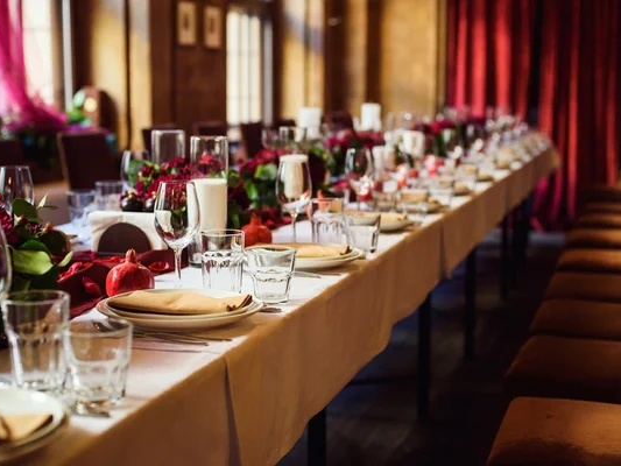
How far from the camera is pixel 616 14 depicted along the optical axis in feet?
28.7

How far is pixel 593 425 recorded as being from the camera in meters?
1.99

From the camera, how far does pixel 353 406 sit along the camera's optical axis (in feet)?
12.3

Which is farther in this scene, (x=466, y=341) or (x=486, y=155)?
(x=486, y=155)

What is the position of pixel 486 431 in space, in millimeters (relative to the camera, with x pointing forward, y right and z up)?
(3495, 617, -696)

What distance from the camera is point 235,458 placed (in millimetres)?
1563

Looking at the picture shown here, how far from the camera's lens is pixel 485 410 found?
3752 millimetres

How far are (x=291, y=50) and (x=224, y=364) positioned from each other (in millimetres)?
7429

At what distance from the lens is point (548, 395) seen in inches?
93.9

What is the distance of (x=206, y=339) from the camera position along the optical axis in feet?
5.20

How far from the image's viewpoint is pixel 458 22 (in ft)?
30.3

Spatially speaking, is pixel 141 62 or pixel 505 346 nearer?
pixel 505 346

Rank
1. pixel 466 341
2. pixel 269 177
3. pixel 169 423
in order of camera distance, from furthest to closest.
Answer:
pixel 466 341
pixel 269 177
pixel 169 423

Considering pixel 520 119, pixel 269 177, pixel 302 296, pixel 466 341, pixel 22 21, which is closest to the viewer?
pixel 302 296

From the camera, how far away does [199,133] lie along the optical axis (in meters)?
5.41

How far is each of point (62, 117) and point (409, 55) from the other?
4248 millimetres

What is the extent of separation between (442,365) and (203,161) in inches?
85.8

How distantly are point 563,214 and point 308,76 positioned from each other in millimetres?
2665

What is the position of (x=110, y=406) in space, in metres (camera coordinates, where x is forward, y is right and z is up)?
(1.24, -0.25, -0.22)

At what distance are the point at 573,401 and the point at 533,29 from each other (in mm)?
7391

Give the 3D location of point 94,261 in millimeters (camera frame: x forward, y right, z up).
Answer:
(2056, -446, -59)

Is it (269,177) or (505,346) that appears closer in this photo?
(269,177)

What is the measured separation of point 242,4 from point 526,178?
3.27 m
